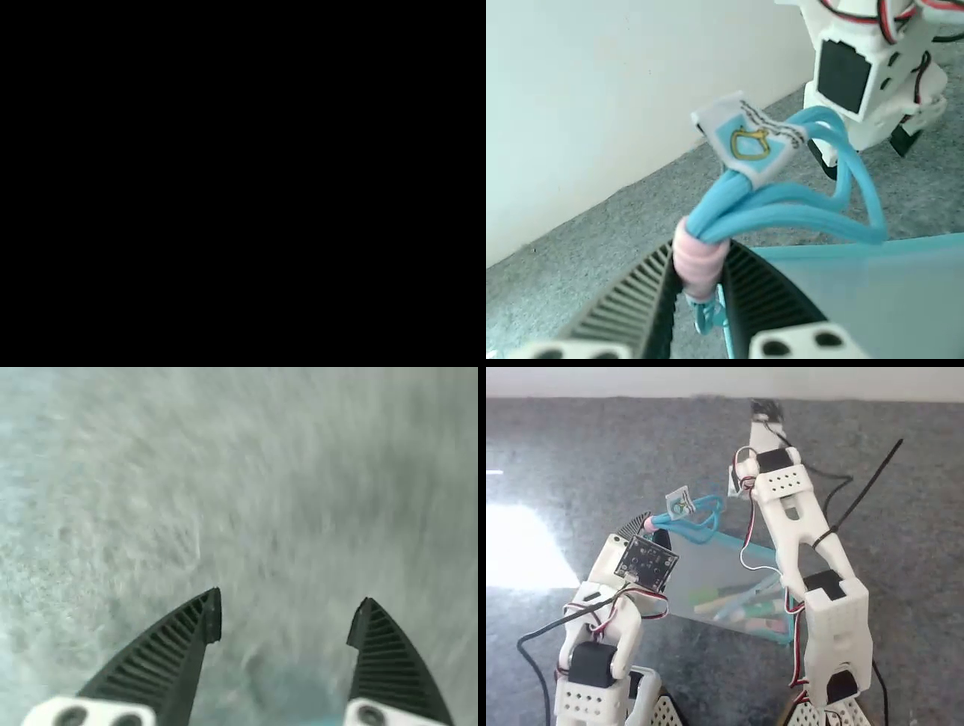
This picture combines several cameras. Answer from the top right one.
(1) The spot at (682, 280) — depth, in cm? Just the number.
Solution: 11.1
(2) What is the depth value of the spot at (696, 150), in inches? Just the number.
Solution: 18.1
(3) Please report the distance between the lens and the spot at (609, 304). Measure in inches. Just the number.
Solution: 3.5
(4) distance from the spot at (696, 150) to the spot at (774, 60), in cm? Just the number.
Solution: 16.0
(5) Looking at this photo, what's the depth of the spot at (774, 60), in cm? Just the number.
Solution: 45.7
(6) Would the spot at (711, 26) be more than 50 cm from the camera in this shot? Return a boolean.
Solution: False
